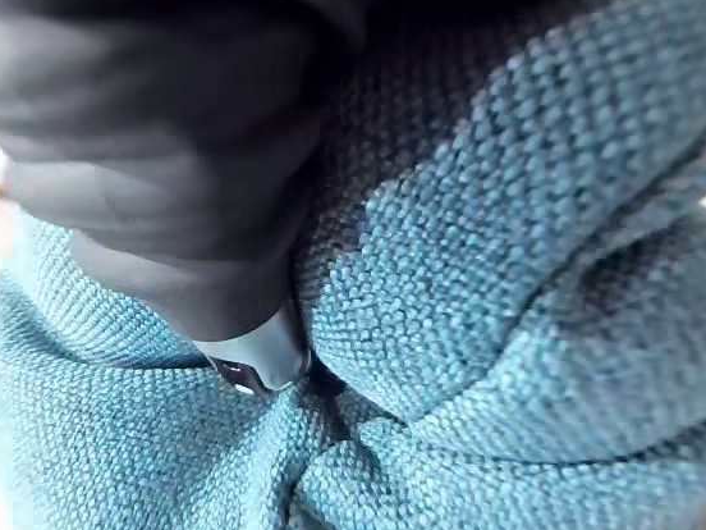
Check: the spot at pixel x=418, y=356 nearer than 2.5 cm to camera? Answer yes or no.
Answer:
No
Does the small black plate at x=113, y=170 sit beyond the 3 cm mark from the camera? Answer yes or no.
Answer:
I can't find the small black plate in this picture.
